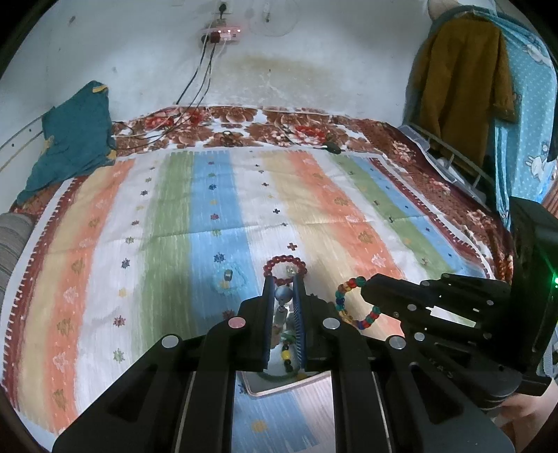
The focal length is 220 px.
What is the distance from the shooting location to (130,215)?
16.32 inches

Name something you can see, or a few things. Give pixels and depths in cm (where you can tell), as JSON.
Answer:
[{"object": "small metal tray", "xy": [279, 386]}, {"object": "striped bedspread", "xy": [209, 195], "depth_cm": 51.1}, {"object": "multicolored bead bracelet", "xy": [341, 308]}, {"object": "teal cloth", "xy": [72, 139]}]

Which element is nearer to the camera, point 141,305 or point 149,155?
point 141,305

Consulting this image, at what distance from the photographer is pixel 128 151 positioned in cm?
63.2

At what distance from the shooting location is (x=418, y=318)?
0.112 m

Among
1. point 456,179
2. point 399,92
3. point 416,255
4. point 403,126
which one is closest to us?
point 416,255

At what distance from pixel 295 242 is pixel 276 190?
0.607ft

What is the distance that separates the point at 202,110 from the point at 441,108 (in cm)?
129.0

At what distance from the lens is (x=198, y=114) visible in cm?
83.7

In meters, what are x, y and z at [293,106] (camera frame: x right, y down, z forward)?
(0.073, -0.608, 0.971)

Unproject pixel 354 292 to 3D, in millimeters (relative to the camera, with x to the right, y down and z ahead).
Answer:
(138, 121, 364)

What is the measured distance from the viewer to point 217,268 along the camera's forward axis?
1.195ft

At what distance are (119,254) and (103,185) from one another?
0.310m

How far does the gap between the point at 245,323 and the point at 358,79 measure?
49.60 inches

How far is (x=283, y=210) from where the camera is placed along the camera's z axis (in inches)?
19.91

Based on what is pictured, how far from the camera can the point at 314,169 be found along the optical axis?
2.289 ft

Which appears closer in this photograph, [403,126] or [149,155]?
[149,155]

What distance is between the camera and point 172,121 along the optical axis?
79.0cm
